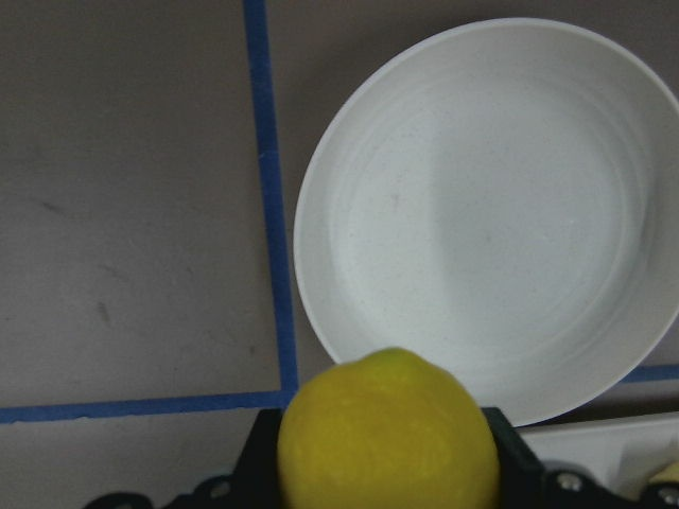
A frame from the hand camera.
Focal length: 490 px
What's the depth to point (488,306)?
About 26.5 centimeters
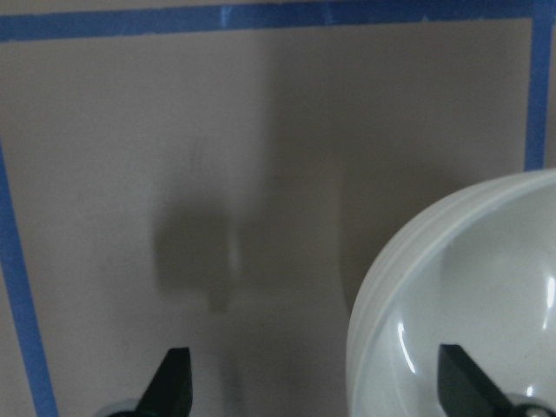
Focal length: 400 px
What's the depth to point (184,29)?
About 16.2 centimeters
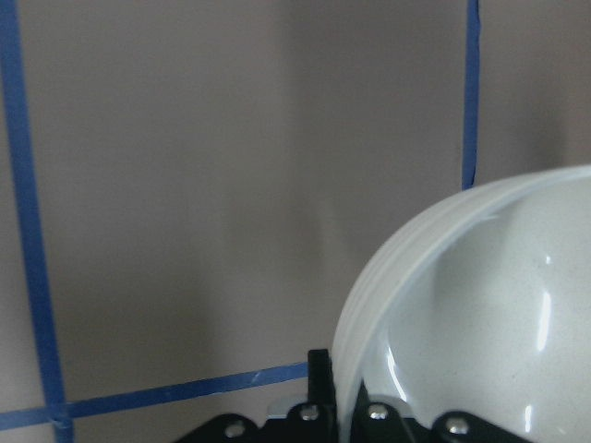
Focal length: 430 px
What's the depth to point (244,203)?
About 24.3 centimeters
